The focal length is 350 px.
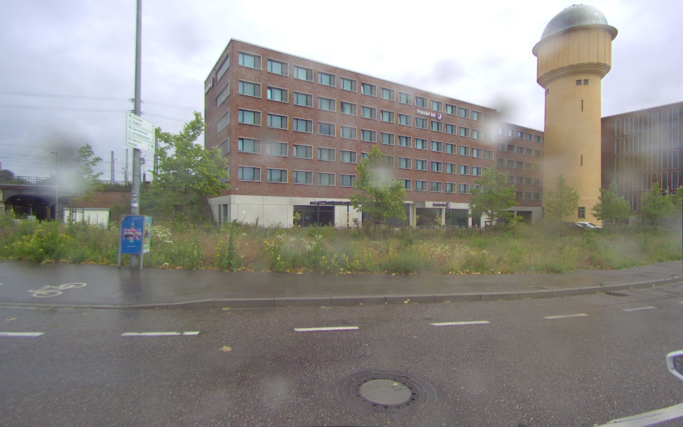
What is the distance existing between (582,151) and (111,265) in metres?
69.4

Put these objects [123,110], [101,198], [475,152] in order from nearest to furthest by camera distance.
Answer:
1. [123,110]
2. [101,198]
3. [475,152]

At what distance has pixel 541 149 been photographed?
64.6 metres

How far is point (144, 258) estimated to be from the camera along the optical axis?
8679mm

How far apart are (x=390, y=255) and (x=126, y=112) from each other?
7.08 metres

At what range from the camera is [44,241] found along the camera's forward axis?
9.31m

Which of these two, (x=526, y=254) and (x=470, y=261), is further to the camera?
(x=526, y=254)

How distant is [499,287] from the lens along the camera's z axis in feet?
23.8

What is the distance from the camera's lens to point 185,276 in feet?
27.5

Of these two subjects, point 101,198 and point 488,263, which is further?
point 101,198

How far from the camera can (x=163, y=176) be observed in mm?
16016

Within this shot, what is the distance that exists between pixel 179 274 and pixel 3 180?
47.1 metres

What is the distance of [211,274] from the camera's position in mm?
8650

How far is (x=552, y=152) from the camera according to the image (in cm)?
6158

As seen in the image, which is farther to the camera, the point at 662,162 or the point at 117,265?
the point at 662,162

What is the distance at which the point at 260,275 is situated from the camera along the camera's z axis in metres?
8.92

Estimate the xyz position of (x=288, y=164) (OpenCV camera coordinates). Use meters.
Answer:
(-6.52, -5.78, 41.24)

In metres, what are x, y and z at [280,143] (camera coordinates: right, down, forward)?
(-7.47, -8.08, 40.85)

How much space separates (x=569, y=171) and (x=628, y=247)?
51299 millimetres

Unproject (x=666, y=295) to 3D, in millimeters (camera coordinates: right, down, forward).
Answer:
(6780, 1597, 7379)

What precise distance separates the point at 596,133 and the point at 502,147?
15387 millimetres

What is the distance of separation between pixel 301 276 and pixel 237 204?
31.1 meters

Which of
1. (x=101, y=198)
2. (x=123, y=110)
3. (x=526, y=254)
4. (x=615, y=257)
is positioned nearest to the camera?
(x=123, y=110)
